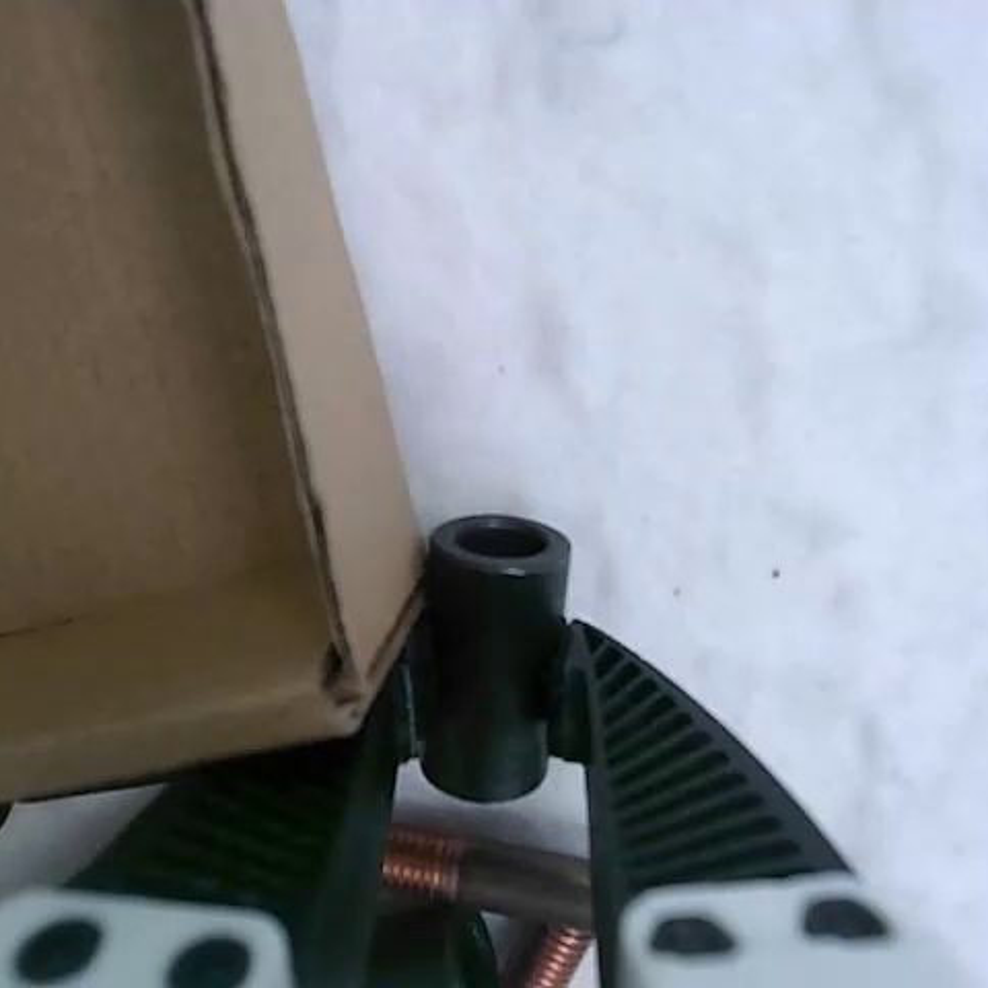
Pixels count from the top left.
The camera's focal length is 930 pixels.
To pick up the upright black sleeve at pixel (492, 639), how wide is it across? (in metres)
0.019 m

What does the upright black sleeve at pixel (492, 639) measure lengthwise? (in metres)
0.038 m

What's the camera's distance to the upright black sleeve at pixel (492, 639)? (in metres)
0.113 m

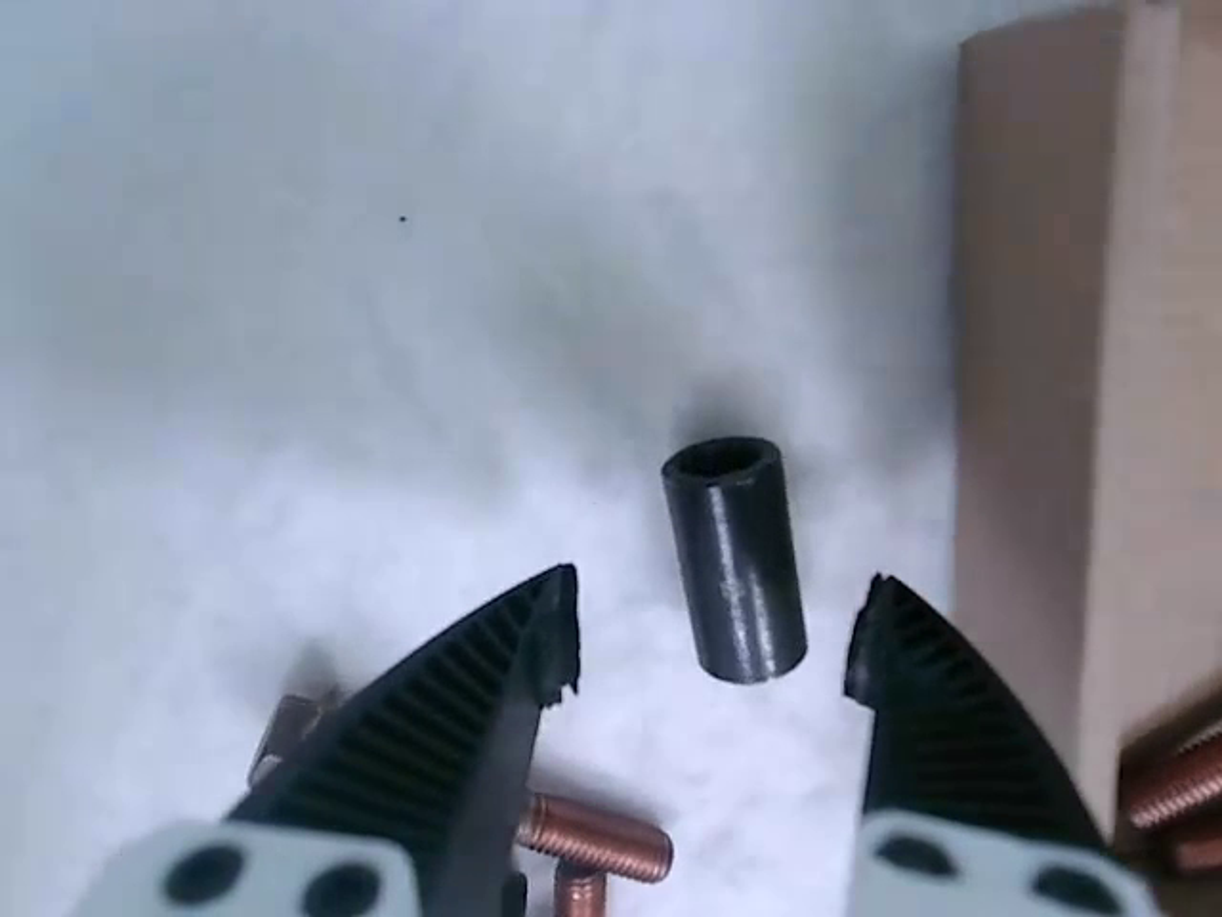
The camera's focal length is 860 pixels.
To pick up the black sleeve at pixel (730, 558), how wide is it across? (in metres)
0.017 m

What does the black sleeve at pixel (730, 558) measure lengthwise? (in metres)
0.037 m

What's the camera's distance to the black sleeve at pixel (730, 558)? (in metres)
0.122 m

